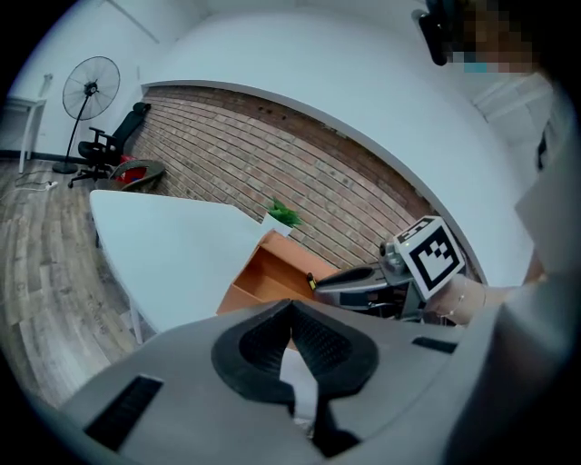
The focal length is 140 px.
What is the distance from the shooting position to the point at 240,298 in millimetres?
142

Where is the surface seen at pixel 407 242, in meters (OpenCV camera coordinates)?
(0.136, 0.012, 0.132)

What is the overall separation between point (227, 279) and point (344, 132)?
871mm

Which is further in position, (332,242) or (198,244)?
(332,242)

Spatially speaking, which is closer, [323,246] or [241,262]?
[241,262]

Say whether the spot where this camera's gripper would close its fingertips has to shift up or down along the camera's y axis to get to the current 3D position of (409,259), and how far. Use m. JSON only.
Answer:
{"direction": "up", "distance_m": 0.025}

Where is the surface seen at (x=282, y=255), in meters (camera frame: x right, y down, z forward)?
(-0.016, 0.047, 0.271)

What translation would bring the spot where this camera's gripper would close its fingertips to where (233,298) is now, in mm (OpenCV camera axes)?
(-72, 22, 31)

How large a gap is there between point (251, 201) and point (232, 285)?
2.422ft

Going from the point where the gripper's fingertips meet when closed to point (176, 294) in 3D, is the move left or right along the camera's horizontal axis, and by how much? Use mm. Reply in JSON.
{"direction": "left", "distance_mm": 153}

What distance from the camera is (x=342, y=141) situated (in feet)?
2.31

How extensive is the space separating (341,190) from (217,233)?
0.68 m

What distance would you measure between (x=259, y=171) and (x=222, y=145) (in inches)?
13.89

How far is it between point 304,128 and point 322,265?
32.00 inches

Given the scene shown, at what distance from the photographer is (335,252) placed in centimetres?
78.4

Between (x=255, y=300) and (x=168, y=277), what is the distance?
0.13m

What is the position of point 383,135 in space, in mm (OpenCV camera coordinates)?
(489, -509, 551)

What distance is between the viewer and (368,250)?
759 mm

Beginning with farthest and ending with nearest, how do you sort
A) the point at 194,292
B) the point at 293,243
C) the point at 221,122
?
1. the point at 221,122
2. the point at 293,243
3. the point at 194,292

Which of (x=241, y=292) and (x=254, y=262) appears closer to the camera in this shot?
(x=241, y=292)

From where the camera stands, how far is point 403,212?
705 mm

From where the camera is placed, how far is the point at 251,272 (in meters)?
0.27

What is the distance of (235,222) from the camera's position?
495 mm

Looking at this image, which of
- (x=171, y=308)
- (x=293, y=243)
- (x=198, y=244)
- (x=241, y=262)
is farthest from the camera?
(x=293, y=243)

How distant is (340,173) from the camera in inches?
28.73

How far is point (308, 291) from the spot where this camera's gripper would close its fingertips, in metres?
0.20

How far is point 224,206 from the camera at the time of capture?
598mm
